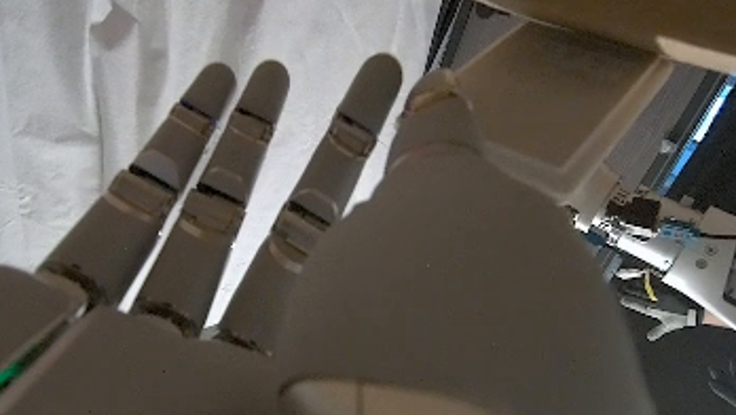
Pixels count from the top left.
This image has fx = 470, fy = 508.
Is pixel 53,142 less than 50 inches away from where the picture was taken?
yes
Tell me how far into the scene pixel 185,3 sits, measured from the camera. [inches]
roughly 28.2 inches
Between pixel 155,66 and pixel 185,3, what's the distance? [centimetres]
roughly 10.6 centimetres
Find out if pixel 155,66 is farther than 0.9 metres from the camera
no
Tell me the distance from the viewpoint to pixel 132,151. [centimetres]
roughly 70.4 centimetres
